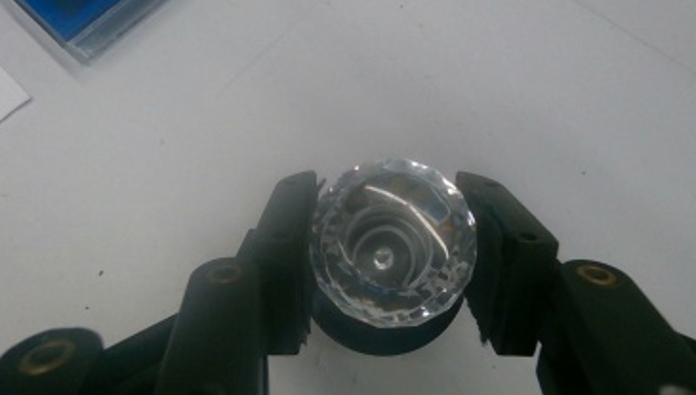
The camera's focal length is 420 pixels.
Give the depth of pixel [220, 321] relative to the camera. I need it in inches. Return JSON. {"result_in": 2.4}
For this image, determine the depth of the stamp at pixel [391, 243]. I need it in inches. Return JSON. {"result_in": 3.4}
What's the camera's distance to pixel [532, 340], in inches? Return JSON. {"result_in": 3.1}
